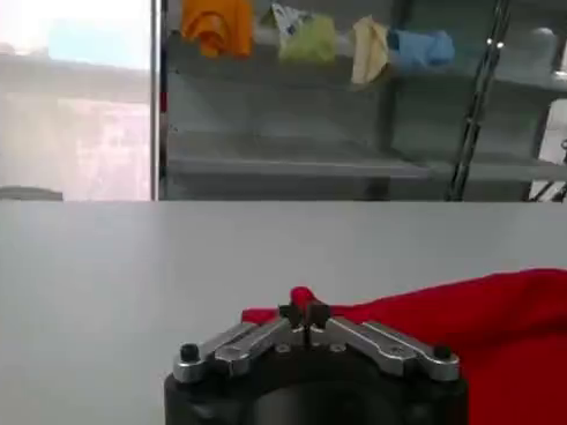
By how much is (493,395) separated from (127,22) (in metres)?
1.537

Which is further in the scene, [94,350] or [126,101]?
[126,101]

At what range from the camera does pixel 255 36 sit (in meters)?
1.036

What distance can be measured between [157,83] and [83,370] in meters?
0.792

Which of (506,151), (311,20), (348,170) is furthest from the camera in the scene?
(506,151)

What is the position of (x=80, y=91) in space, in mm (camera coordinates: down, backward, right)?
(-447, -1403, -754)

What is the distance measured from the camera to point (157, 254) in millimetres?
390

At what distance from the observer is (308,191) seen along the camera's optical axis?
5.230 ft

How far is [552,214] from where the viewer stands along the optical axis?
0.732 m

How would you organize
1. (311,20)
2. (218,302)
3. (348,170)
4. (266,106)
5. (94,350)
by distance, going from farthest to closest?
(266,106)
(348,170)
(311,20)
(218,302)
(94,350)

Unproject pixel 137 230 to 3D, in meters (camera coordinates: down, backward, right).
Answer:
(0.021, -0.442, -0.170)

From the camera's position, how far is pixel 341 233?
504 mm

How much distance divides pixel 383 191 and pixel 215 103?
31.74 inches

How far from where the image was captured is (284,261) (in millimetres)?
409

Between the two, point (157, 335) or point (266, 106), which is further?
point (266, 106)

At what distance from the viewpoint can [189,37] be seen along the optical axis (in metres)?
0.962

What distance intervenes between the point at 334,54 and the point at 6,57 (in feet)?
3.742

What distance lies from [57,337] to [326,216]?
381 mm

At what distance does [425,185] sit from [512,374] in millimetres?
1281

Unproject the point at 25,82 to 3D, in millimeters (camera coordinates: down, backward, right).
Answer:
(-468, -1359, -928)

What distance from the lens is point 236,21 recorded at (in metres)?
0.982

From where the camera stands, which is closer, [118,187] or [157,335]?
[157,335]

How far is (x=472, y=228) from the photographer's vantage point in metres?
0.589
